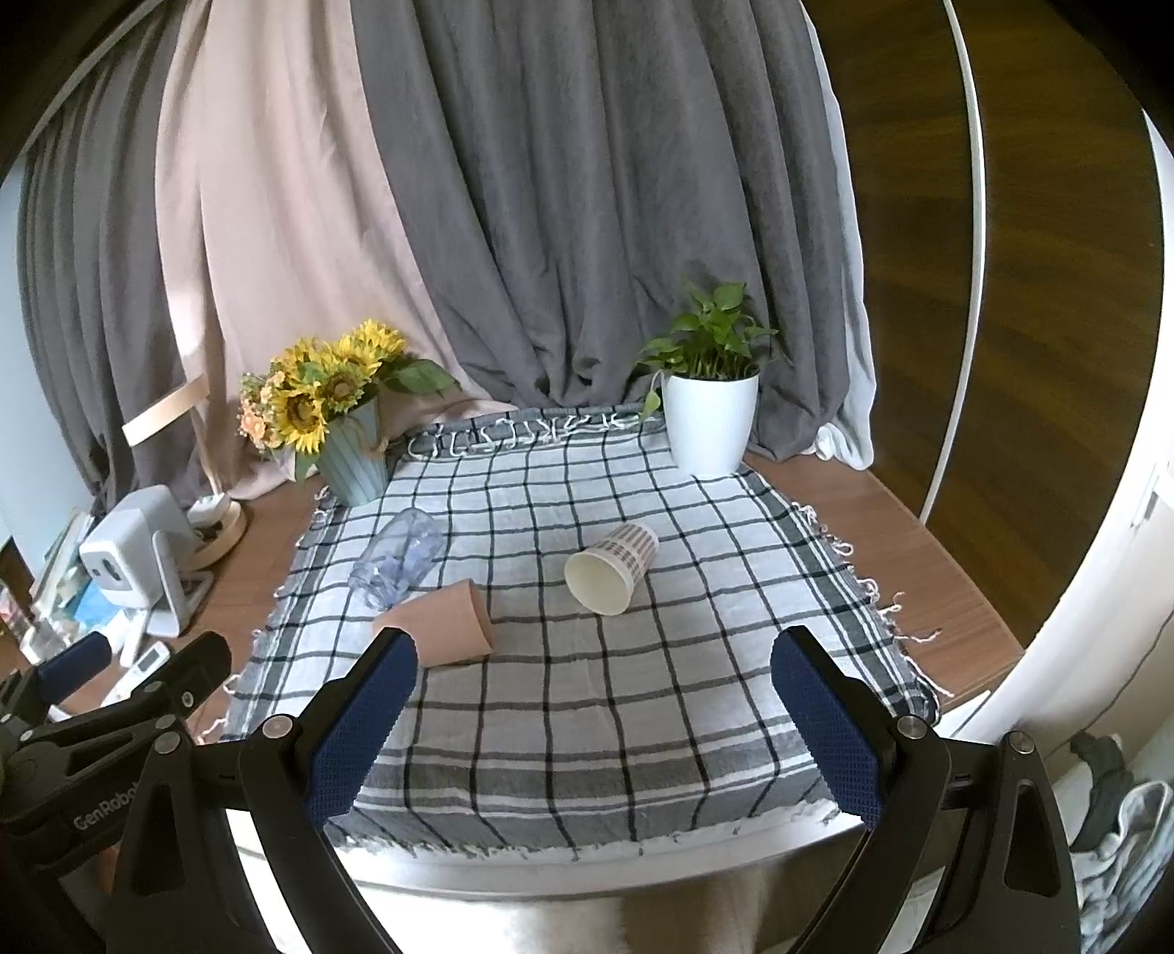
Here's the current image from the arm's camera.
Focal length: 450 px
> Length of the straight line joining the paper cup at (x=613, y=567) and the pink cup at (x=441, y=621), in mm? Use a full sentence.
Measured point to point, the paper cup at (x=613, y=567) and the pink cup at (x=441, y=621) are 168 millimetres apart.
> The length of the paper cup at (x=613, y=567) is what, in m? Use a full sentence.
The true length of the paper cup at (x=613, y=567), not its pixel size, is 0.104 metres.
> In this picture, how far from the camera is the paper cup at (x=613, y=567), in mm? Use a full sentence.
Seen from the camera, the paper cup at (x=613, y=567) lies at a depth of 426 millimetres.
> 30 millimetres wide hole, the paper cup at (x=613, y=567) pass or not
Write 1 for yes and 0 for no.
0
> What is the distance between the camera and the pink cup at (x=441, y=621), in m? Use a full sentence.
Relative to the camera, the pink cup at (x=441, y=621) sits at a depth of 0.383 metres.
